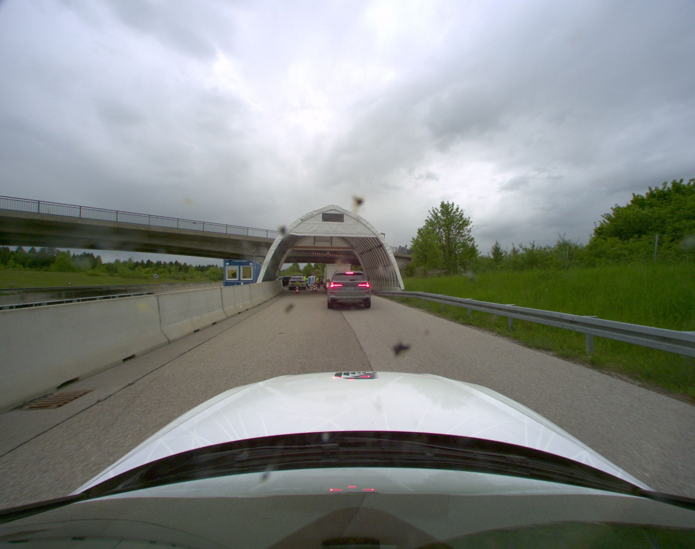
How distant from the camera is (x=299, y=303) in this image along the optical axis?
46.1 feet

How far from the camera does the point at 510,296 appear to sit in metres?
9.88

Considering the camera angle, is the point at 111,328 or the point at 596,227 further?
the point at 596,227

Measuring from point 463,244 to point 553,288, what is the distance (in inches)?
1075

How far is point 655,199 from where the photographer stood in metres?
15.6

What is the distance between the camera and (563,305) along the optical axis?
771 cm

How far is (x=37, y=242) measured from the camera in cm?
3055

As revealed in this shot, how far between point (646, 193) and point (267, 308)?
24.1 meters

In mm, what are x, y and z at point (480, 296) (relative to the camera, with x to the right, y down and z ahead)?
(5338, 964, 10849)

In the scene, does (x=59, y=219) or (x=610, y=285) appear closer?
(x=610, y=285)

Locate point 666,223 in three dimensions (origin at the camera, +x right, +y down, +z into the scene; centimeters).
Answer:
(1660, -259, 1372)

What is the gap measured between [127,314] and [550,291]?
11.7 metres

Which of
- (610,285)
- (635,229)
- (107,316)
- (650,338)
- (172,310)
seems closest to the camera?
(650,338)

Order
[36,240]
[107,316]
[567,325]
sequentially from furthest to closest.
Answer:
1. [36,240]
2. [567,325]
3. [107,316]

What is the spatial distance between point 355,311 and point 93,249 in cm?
4099

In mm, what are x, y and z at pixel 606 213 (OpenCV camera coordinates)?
(16314, -3773, 16666)

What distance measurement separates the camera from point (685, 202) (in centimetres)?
1377

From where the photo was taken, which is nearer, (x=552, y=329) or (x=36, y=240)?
(x=552, y=329)

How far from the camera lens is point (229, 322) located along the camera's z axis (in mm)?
8530

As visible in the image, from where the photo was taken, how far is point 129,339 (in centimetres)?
507

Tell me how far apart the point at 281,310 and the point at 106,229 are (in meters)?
27.0

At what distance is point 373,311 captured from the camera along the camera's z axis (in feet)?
35.4

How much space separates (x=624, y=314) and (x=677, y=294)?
36.4 inches
